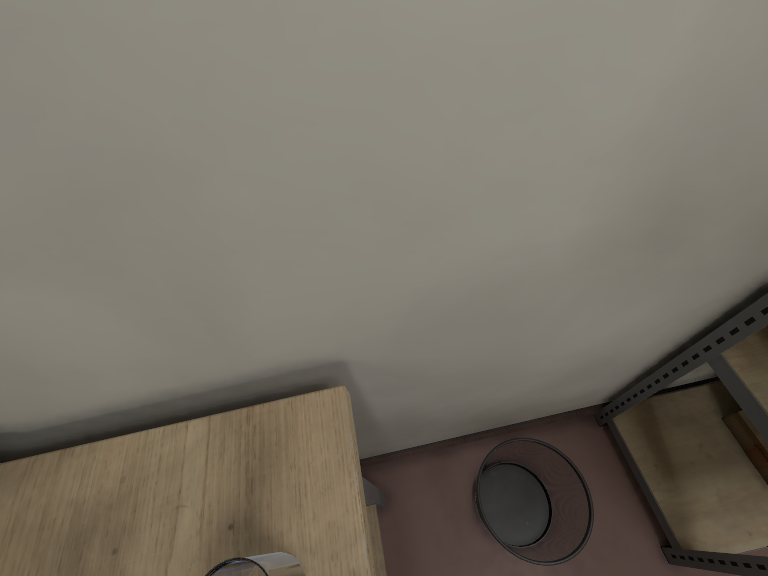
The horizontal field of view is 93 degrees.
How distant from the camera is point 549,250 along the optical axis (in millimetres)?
386

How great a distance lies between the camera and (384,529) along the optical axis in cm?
109.4

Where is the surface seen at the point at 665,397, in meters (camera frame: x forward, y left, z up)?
(1.115, -0.860, -0.335)

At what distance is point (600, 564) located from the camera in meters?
1.00

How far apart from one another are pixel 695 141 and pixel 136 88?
0.40 m

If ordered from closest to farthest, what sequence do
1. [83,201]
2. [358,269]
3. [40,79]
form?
1. [40,79]
2. [83,201]
3. [358,269]

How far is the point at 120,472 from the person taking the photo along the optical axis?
1.422 ft

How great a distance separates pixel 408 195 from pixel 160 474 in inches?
16.87

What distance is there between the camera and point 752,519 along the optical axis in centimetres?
93.4

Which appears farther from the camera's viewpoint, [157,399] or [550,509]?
[550,509]

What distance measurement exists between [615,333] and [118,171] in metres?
0.72

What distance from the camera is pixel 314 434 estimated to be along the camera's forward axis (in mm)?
432

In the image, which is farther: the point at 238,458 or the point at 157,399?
the point at 157,399

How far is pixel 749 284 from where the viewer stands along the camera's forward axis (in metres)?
0.57

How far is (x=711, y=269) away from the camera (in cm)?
50.0

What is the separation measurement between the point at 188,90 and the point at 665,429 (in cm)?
137.6

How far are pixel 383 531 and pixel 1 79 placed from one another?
4.100ft

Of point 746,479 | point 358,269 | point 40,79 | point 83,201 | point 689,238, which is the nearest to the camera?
point 40,79

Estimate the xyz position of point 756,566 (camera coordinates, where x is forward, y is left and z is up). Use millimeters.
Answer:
(708, -723, -541)

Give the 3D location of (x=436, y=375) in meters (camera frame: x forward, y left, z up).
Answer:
(0.638, -0.092, -0.153)

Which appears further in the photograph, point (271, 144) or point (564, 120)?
point (564, 120)

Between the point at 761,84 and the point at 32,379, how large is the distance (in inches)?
28.09

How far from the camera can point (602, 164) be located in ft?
0.98
